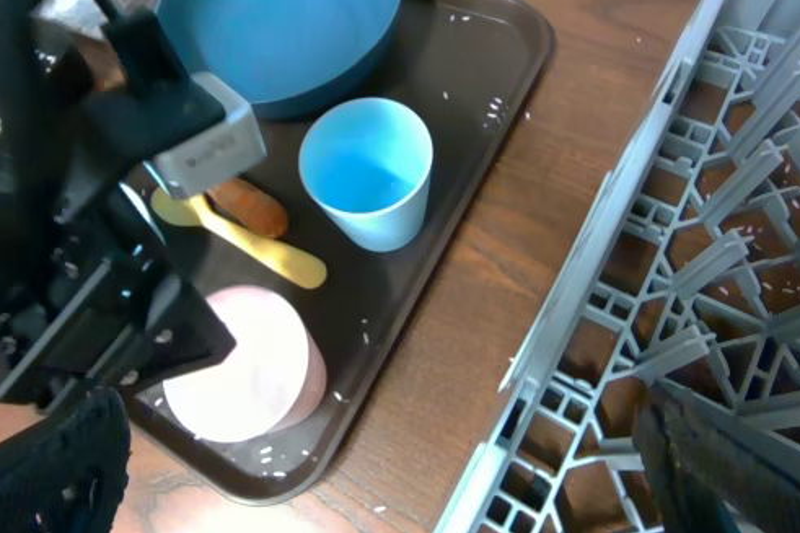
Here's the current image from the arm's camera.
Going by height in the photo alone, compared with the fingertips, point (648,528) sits lower.
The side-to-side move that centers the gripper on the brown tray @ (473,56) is 77 mm to the right.
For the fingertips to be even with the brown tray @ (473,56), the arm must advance 365 mm.
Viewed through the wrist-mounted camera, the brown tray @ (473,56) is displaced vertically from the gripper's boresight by 30 mm up.
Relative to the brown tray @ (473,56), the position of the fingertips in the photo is lower.
